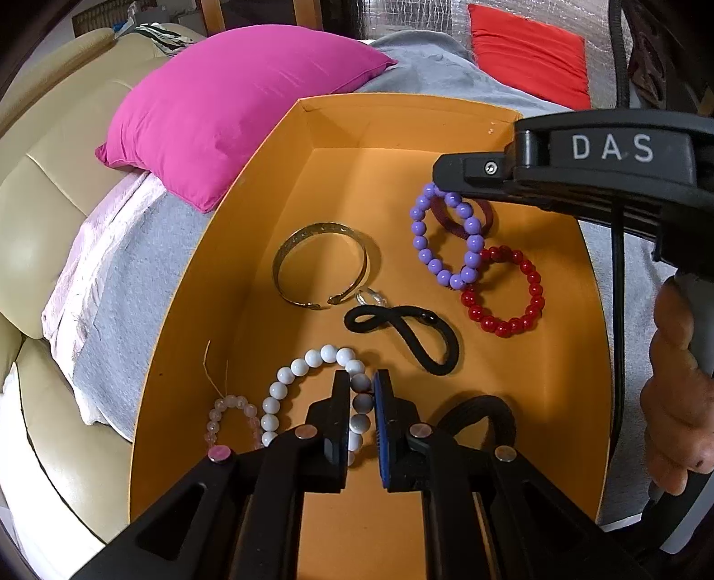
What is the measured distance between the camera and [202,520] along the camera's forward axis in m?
0.038

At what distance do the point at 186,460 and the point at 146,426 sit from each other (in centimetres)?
3.7

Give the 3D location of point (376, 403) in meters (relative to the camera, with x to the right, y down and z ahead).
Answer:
(0.007, 0.042, 0.096)

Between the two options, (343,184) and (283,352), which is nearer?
(283,352)

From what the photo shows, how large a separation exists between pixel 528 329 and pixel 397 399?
0.334ft

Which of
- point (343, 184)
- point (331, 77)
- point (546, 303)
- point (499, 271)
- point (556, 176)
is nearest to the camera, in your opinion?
point (556, 176)

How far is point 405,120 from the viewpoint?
21.4 cm

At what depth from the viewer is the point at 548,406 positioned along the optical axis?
11.7 centimetres

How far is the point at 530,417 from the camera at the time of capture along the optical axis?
0.118 m

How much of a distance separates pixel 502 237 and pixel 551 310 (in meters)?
0.066

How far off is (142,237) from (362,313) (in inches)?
10.11

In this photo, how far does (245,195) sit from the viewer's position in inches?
6.32

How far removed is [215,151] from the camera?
19.6 cm

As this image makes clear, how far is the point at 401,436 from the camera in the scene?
0.076 metres

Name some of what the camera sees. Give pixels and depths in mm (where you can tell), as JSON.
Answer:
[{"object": "red cushion", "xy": [531, 55]}, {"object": "red bead bracelet", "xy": [503, 290]}, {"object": "magenta pillow", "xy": [232, 101], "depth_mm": 206}, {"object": "orange box", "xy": [250, 250], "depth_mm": 175}, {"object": "white bead bracelet", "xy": [291, 372]}, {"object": "gold cuff", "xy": [320, 266], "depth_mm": 178}]

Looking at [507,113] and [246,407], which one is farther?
[507,113]

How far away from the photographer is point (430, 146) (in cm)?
23.2

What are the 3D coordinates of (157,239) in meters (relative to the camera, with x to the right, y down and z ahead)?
(-0.198, -0.053, 0.222)
